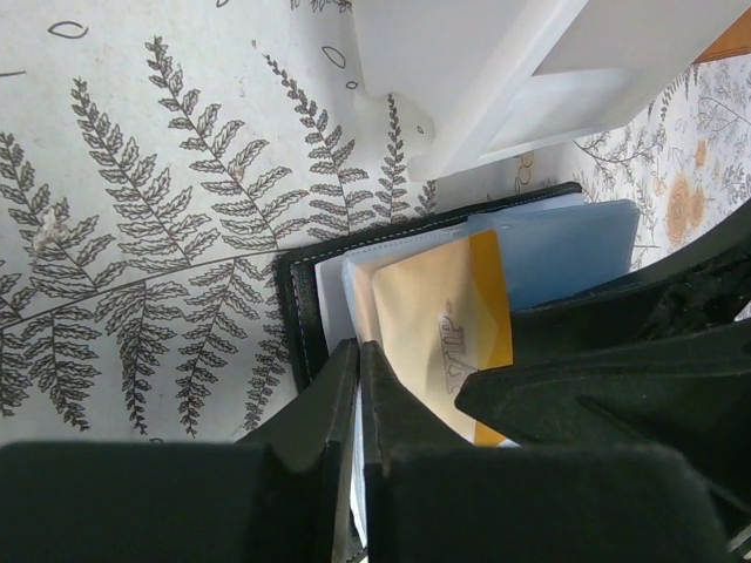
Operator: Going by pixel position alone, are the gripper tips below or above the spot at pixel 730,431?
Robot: The gripper tips appear above the spot at pixel 730,431 in the photo.
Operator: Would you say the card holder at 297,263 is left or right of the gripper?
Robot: My answer: left.
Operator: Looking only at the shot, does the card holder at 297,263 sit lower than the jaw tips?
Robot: No.
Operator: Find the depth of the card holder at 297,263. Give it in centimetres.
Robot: Close to 14.0 centimeters.
